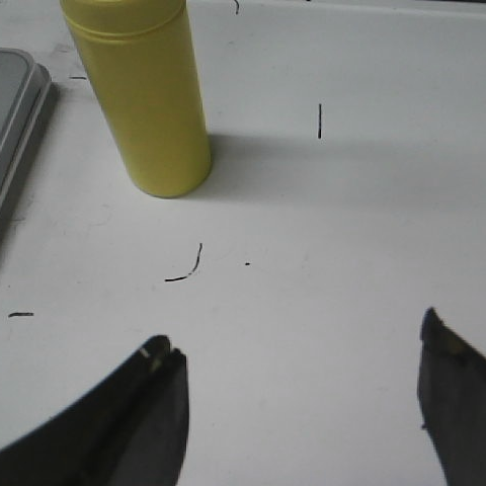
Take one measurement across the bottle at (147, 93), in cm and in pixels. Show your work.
Actual size ~ 5.9 cm
Edge pixels: (98, 102), (198, 85)
Size in pixels = sqrt((198 - 98)**2 + (102 - 85)**2) = 101 px
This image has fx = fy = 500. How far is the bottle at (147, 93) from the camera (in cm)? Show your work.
Distance = focal length * actual size / size in pixels = 500 * 5.9 / 101 = 29.2 cm
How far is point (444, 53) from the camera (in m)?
0.465
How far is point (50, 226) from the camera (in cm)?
35.7
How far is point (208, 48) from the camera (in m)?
0.457
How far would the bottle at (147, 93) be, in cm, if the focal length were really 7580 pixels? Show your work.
Distance = focal length * actual size / size in pixels = 7580 * 5.9 / 101 = 442.8 cm
